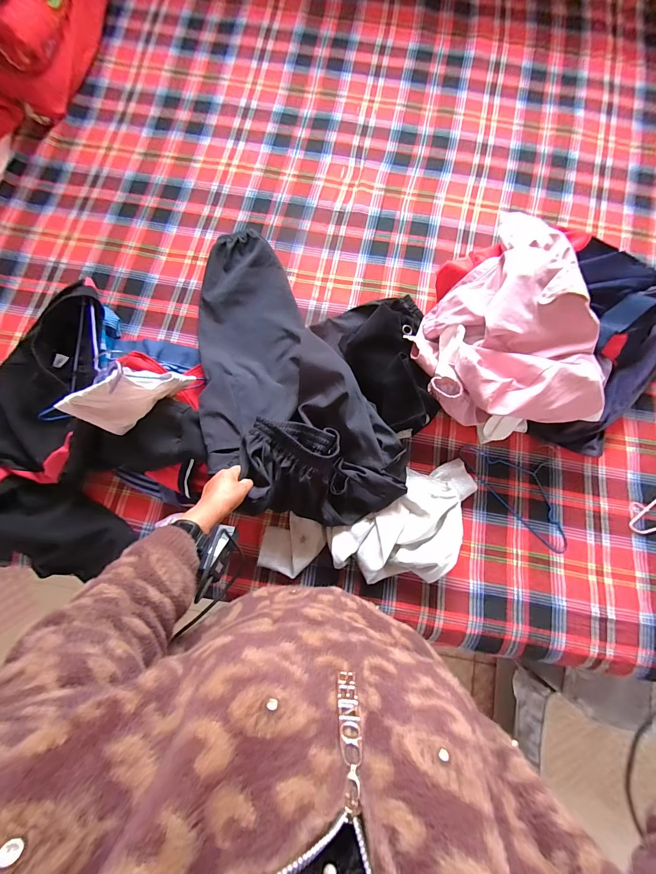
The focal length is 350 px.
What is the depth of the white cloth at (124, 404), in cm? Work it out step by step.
Edge pixels: (53, 408), (195, 380)
Real span ≈ 26.9 cm
Span in the image = sqrt((195 - 53)^2 + (408 - 380)^2) = 145 px
Distance from the camera = focal length * real span / span in the image = 350 * 26.9 / 145 = 64.9 cm
